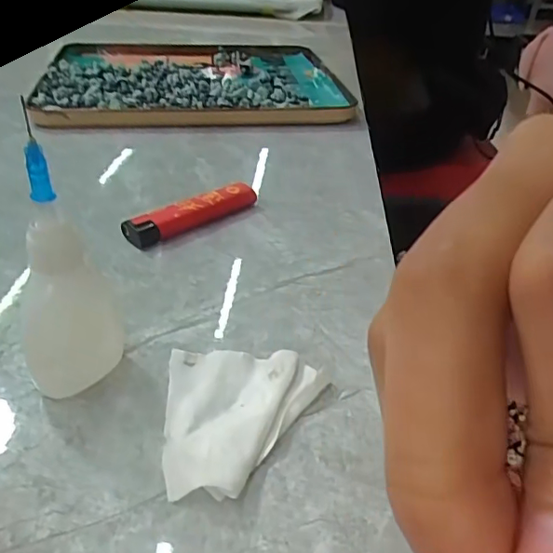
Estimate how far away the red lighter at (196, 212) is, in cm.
29.5
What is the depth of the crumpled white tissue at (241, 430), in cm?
18.7
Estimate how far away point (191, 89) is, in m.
0.48
